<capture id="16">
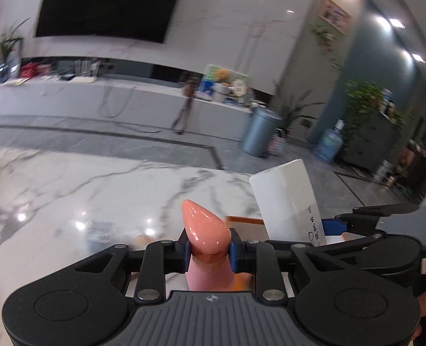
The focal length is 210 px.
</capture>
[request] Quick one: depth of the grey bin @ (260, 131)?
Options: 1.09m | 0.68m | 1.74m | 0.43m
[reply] 1.74m
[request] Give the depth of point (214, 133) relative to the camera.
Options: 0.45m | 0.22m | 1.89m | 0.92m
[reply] 1.89m
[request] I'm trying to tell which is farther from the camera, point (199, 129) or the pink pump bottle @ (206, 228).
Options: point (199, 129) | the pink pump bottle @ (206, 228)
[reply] point (199, 129)
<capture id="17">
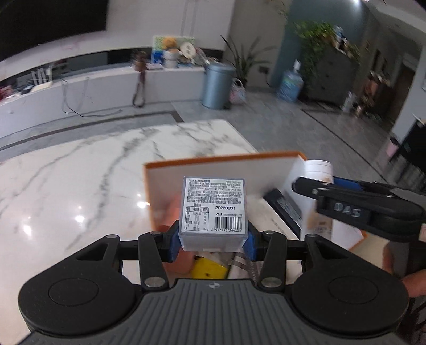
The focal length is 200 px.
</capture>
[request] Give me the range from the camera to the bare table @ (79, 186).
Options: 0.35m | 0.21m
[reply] 0.35m
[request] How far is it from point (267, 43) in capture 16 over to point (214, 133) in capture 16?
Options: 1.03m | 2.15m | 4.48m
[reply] 1.03m
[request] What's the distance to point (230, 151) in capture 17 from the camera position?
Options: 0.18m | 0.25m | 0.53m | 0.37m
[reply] 0.53m
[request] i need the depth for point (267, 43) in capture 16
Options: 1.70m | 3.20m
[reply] 1.70m
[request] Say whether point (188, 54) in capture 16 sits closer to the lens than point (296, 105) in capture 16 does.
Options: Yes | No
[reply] Yes
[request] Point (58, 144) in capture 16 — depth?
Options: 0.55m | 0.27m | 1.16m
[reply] 1.16m
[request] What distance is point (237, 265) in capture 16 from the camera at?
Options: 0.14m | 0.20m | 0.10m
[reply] 0.10m
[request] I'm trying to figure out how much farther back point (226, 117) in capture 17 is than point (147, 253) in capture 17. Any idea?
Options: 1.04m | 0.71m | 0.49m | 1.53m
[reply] 1.53m
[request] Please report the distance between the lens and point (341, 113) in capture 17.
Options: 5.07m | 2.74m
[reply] 2.74m
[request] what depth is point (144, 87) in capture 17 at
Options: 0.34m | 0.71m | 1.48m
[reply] 1.48m
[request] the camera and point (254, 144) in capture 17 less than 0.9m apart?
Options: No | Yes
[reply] No
